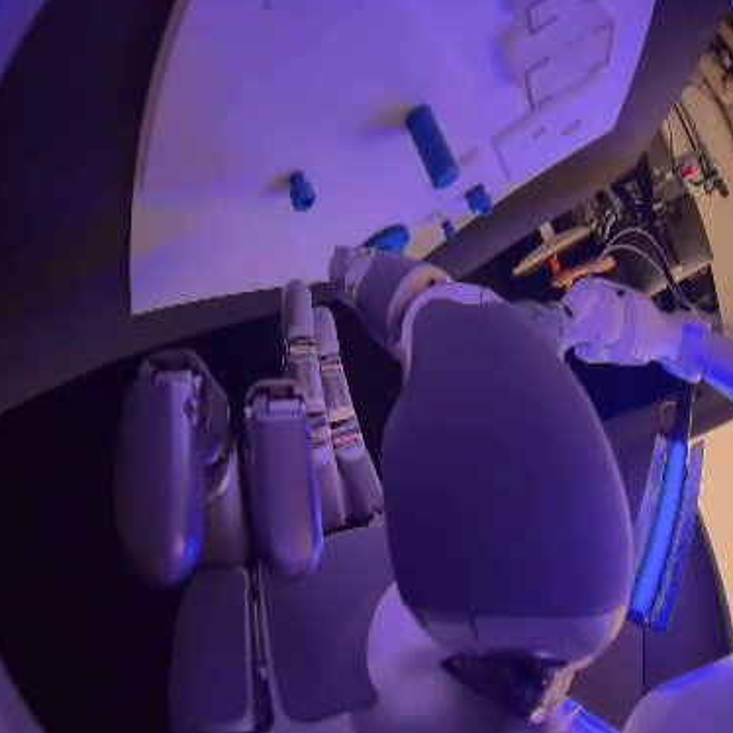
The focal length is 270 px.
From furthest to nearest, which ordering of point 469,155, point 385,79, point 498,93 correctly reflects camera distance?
1. point 469,155
2. point 498,93
3. point 385,79

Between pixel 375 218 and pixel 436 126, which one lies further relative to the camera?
pixel 375 218

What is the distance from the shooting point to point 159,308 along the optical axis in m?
0.187

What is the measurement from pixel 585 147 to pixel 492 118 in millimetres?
232

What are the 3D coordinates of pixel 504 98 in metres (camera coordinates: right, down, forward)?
(0.093, -0.153, 0.134)

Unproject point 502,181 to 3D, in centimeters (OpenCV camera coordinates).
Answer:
(15.7, -17.7, 25.7)

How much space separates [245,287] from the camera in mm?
235

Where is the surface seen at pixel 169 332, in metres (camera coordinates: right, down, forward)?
(-0.203, -0.028, 0.232)

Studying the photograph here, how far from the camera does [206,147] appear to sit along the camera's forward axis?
0.303 ft

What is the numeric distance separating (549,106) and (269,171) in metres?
0.216

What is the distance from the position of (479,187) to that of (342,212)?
0.149 meters

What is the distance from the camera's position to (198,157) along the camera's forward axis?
3.73 inches

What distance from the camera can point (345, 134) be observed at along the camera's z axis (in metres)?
0.127

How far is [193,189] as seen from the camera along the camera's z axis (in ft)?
0.354

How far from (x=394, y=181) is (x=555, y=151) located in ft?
0.692

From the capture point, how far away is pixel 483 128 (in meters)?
0.161

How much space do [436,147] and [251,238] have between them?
5.20 inches

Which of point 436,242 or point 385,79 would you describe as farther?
point 436,242

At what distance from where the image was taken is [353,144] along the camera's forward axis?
0.137 meters

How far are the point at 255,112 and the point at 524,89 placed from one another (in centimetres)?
15.3

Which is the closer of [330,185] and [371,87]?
[371,87]

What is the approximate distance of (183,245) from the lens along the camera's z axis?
140mm

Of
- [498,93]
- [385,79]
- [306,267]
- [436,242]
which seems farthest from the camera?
[436,242]
